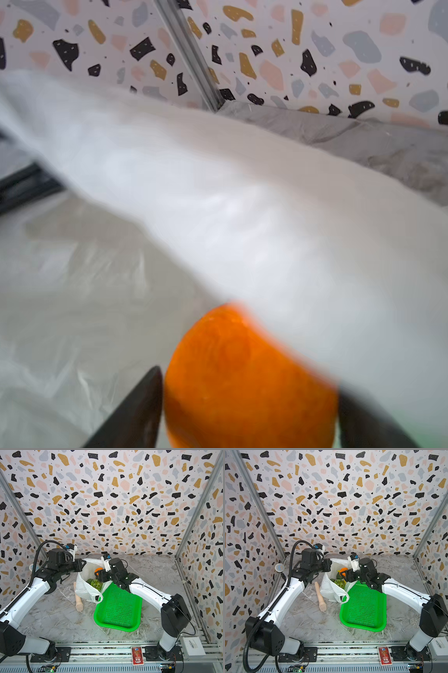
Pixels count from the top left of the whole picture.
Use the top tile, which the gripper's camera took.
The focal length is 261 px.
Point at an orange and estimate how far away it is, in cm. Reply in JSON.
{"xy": [245, 412], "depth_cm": 7.0}
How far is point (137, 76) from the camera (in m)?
0.55
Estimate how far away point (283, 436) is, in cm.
6.7
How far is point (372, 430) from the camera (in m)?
0.07
